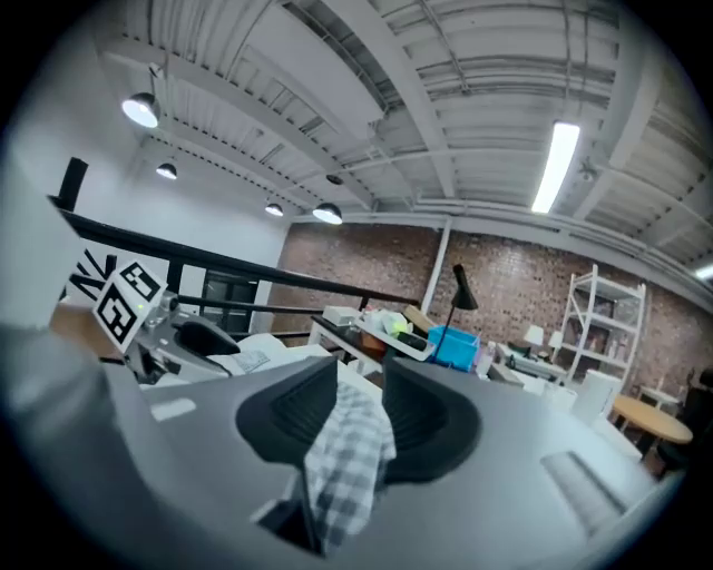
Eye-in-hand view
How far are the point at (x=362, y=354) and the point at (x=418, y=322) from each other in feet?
1.6 feet

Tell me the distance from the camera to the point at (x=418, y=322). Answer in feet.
3.5 feet

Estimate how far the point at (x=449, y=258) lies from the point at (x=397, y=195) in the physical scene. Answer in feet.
5.8 feet

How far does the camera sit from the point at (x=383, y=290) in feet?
10.9 feet

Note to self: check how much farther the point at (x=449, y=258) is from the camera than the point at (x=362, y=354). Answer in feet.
6.2 feet

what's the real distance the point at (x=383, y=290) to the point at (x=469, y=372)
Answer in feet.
8.5 feet

